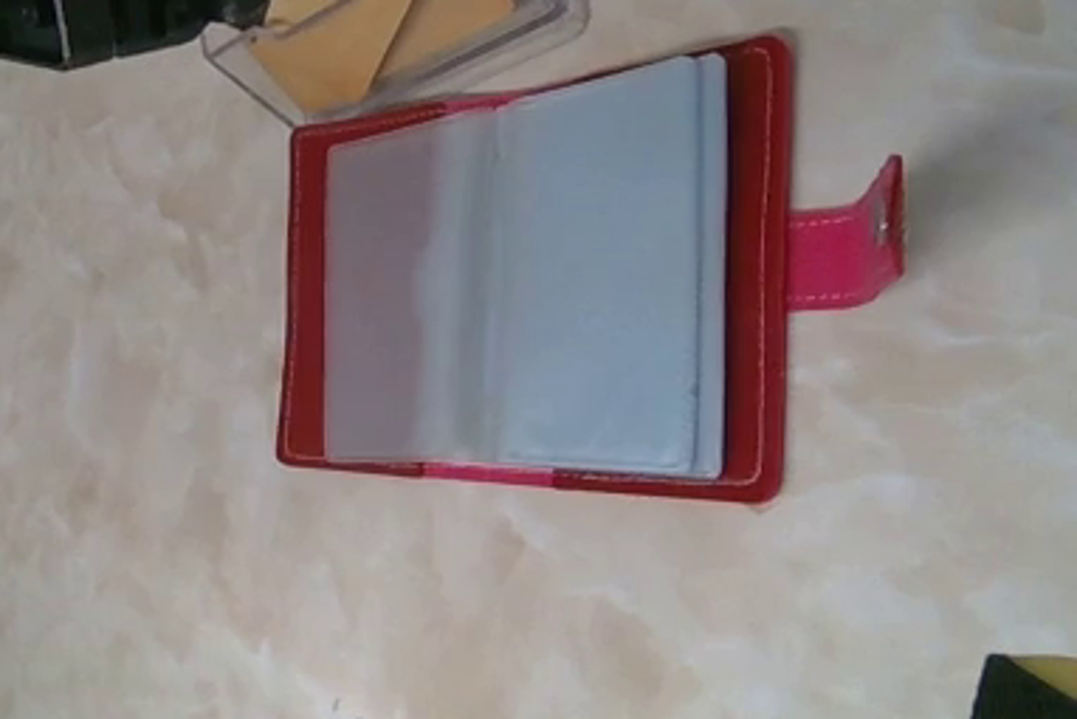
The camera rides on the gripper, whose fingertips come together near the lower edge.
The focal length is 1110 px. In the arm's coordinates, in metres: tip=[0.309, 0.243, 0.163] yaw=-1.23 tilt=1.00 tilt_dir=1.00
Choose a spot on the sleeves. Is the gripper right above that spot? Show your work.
Sleeves: at (514, 269)
Going straight down, the gripper lands at: (1009, 651)
Offset right in the image ≈ -0.101 m
Offset up in the image ≈ 0.091 m
Image right, in the arm's axes = (cos(yaw), sin(yaw)) = (cos(-1.23), sin(-1.23)) = (0.334, -0.942)
Image up, in the arm's axes = (-sin(yaw), cos(yaw)) = (0.942, 0.334)
Move = offset right * image right + offset up * image up = -0.101 * (0.334, -0.942) + 0.091 * (0.942, 0.334) = (0.052, 0.126) m
Target = tip + move = (0.309, 0.243) + (0.052, 0.126) = (0.361, 0.369) m
Distance to move = sqrt(0.052^2 + 0.126^2) = 0.136 m
Lined up (within 0.02 m)? 0.136 >= 0.02, so no
